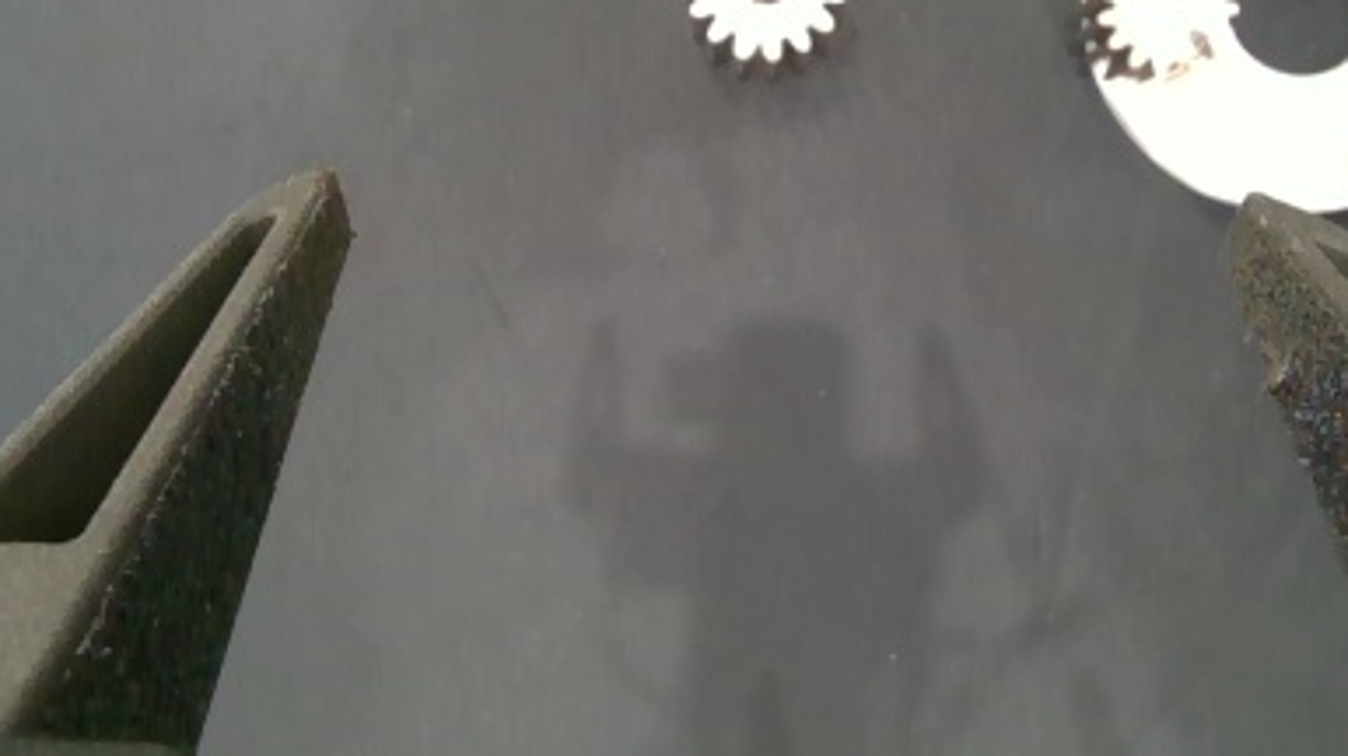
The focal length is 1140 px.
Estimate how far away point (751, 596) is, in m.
0.376
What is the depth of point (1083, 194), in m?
0.379
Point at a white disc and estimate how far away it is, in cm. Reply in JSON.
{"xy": [1258, 131], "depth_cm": 37.3}
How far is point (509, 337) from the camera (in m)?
0.379
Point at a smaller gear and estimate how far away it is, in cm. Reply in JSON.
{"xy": [1157, 12], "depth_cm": 35.8}
